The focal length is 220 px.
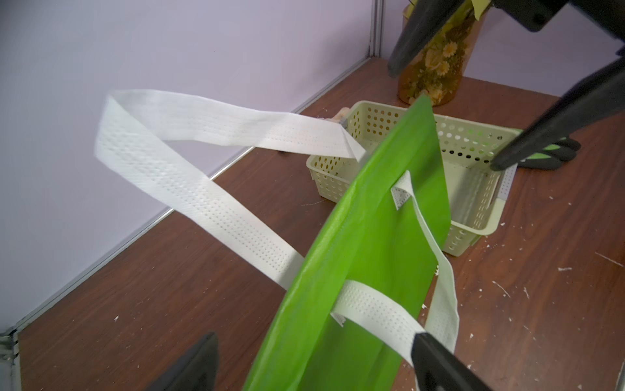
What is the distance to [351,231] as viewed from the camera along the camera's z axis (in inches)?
4.62

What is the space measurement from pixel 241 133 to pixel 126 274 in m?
0.471

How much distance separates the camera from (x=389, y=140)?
134 millimetres

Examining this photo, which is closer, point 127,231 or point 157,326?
point 157,326

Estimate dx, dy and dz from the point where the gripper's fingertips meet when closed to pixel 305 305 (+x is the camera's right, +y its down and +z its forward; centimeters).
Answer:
(-0.3, -1.1, 0.4)

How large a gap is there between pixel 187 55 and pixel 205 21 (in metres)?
0.068

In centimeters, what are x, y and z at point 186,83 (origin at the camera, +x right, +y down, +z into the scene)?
(-25.7, -24.4, 44.3)

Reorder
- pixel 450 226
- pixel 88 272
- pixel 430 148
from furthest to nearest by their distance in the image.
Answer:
pixel 88 272 → pixel 450 226 → pixel 430 148

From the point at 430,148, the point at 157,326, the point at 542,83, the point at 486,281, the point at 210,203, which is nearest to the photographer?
the point at 210,203

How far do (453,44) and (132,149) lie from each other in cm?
59.0

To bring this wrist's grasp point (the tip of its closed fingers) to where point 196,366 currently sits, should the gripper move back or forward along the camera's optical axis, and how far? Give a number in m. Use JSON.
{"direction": "back", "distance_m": 0.020}

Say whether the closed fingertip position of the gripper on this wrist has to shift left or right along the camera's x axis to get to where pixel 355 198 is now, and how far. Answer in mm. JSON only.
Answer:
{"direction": "right", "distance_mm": 23}

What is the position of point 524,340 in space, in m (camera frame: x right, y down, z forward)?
(0.269, 0.152, 0.276)

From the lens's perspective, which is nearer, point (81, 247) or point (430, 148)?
point (430, 148)

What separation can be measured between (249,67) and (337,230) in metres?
0.545

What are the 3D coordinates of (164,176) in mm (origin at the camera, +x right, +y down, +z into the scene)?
(-66, -15, 97)

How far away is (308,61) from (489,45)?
0.461m

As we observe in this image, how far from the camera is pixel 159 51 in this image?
39.1cm

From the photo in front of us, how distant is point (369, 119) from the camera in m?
0.483

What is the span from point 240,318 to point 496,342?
35.9 cm

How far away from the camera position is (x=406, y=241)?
0.634 ft

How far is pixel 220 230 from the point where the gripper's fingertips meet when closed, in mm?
63

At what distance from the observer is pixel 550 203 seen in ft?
1.205

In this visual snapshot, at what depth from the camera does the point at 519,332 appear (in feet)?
0.925

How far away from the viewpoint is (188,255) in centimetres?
43.6

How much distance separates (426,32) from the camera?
0.424ft

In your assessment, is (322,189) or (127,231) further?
(127,231)
